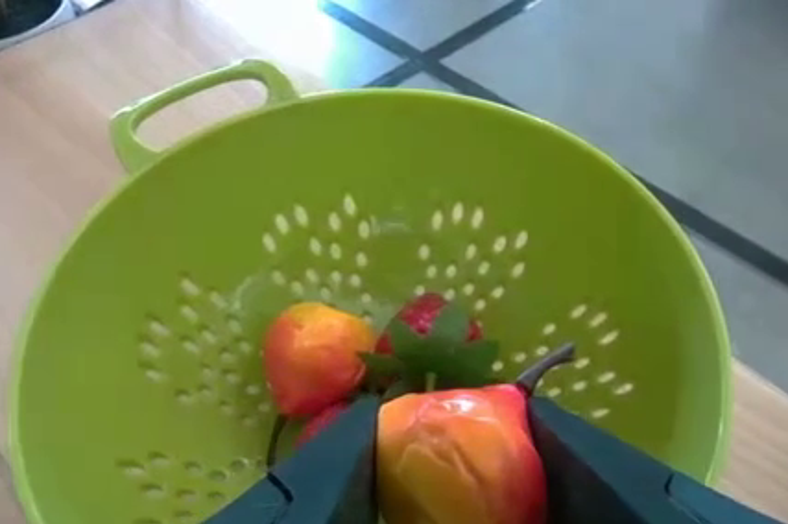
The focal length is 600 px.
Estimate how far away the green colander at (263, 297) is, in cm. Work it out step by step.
Real span ≈ 14.9 cm
Edges: (26, 327), (689, 245)
Span in the image = √((689 − 26)² + (327 − 245)²) = 668 px
Depth = focal length × real span ÷ span in the image = 600 × 14.9 ÷ 668 = 13.4 cm
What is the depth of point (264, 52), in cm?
30.4
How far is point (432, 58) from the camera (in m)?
1.999
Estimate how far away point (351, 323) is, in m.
0.173
